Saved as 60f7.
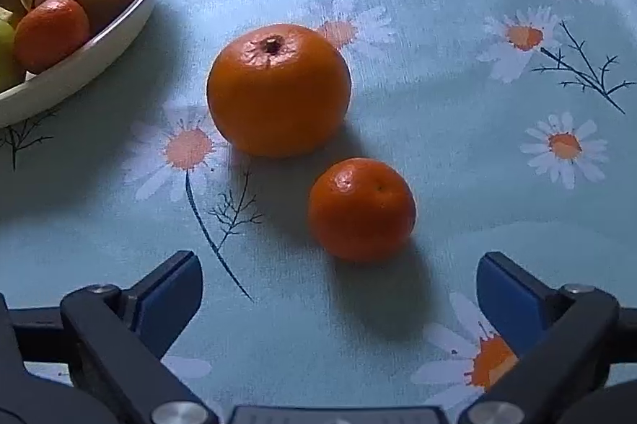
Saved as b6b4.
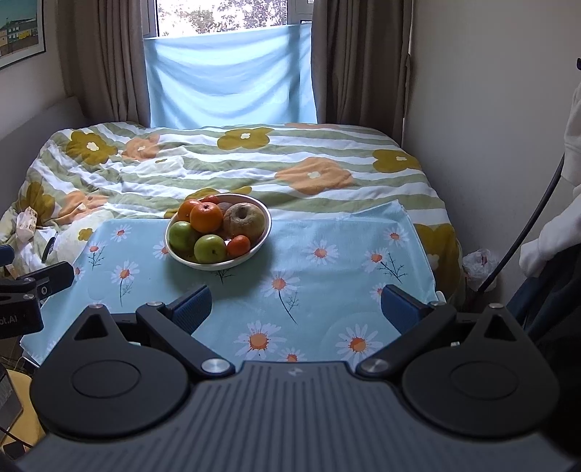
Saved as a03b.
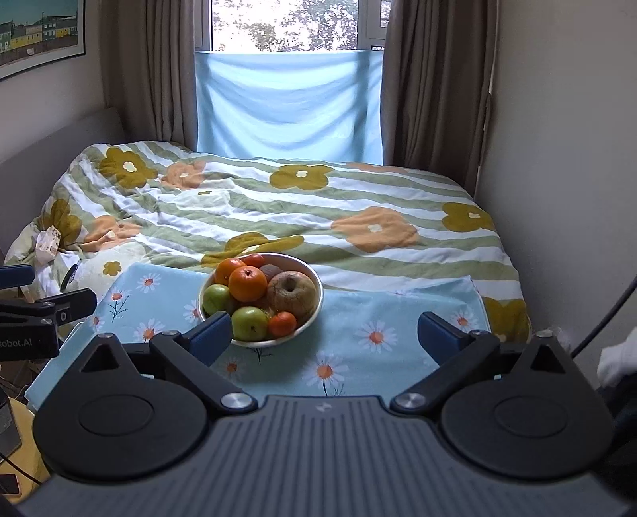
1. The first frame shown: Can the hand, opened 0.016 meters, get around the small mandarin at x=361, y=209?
Nope
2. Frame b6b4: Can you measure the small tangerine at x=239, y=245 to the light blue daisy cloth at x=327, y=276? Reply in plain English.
Around 0.150 meters.
